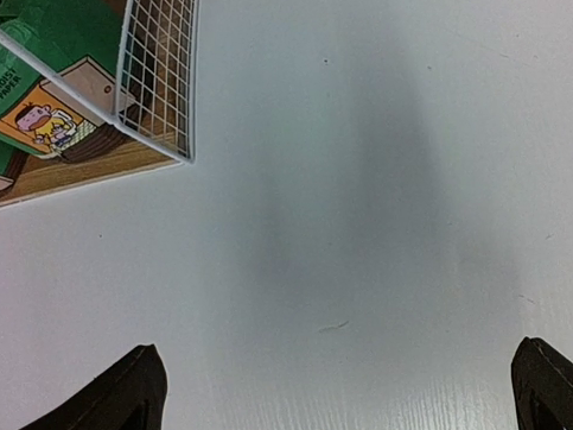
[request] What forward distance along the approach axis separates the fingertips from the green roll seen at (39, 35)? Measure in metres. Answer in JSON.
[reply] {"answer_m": 0.117}
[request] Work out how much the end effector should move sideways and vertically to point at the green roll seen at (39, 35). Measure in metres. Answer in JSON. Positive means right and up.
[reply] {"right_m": -0.151, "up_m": 0.076}
